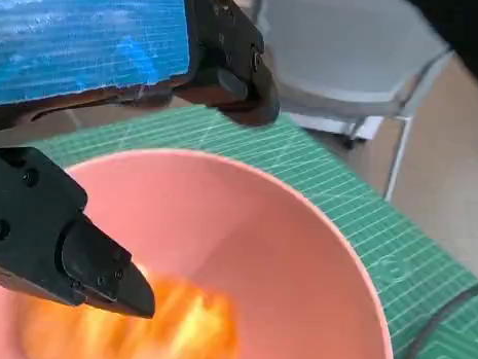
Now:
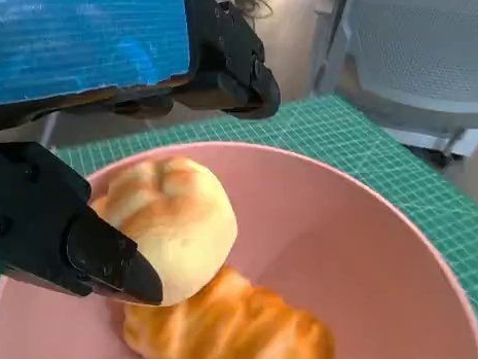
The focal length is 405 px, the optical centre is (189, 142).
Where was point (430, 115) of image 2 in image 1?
[337, 104]
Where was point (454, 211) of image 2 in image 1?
[358, 198]
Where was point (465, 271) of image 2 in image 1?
[365, 250]
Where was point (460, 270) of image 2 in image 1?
[361, 250]
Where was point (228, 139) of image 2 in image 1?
[157, 137]
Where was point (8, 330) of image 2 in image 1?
out of view
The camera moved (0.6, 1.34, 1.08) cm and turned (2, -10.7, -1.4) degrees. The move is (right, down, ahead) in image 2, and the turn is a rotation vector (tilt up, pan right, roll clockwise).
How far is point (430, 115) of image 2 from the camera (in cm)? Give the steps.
Same point in image 1: (337, 104)
Lens distortion: small
Without the rotation = (337, 104) rotated by (-2, 10.7, 1.4) degrees = (430, 120)
Shift in y = 120 − 115 = 5 px, too small to triangulate
Depth by eye ≈ 98.1 cm
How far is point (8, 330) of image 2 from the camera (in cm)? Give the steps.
Same point in image 1: out of view, so can't triangulate
Depth by eye ≈ 15.8 cm
